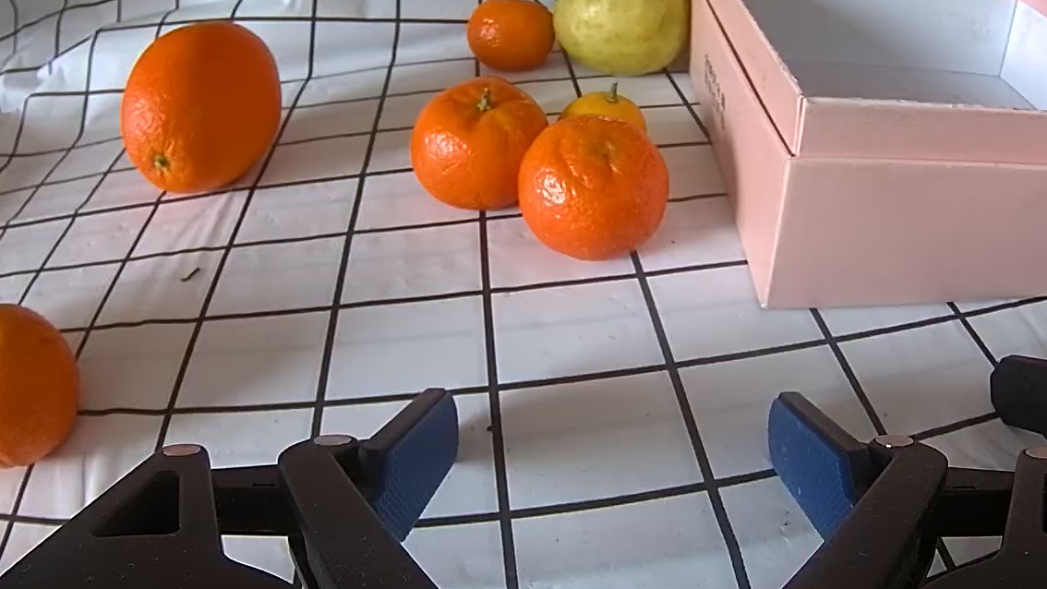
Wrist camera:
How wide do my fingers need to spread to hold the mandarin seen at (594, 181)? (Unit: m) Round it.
0.05 m
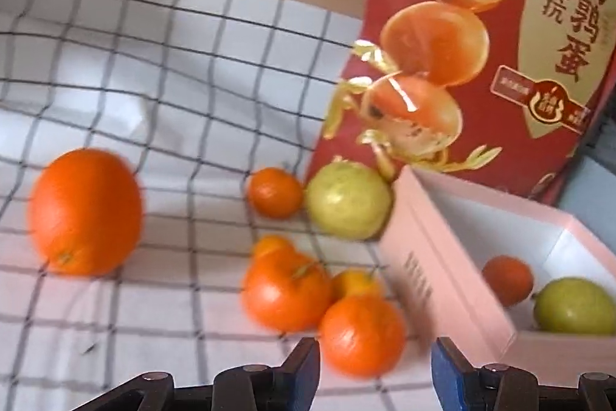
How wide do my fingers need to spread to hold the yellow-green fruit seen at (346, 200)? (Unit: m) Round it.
0.07 m
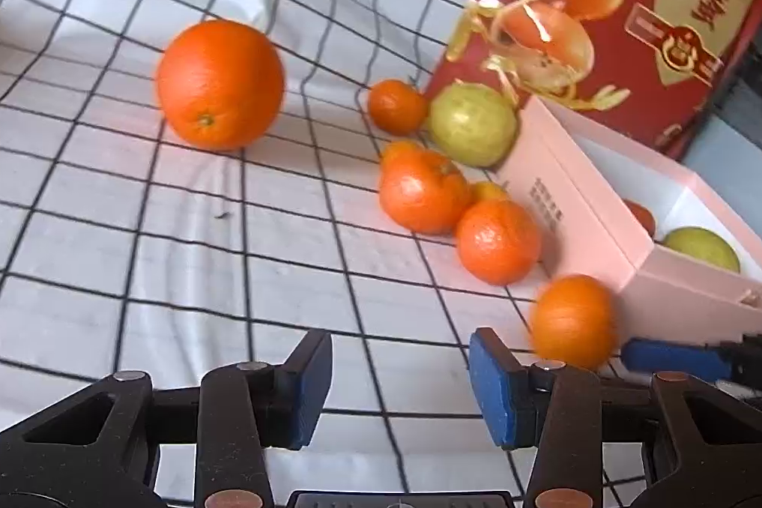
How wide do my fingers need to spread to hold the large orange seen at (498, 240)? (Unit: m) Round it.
0.05 m
